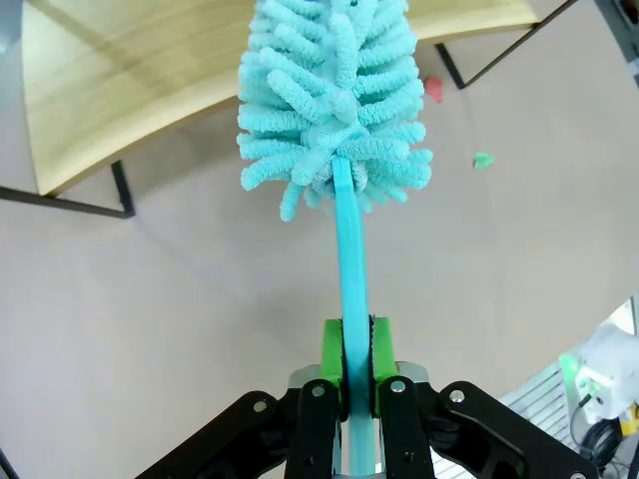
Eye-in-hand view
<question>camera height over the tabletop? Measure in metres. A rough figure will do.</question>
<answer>around 0.20 metres</answer>
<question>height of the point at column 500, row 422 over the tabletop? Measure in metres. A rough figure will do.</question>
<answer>around 0.13 metres</answer>
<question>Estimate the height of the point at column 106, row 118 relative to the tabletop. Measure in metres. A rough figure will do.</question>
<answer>around 0.00 metres</answer>
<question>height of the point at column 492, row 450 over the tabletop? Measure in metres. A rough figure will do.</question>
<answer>around 0.13 metres</answer>
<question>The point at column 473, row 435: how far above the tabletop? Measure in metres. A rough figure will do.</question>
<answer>around 0.13 metres</answer>
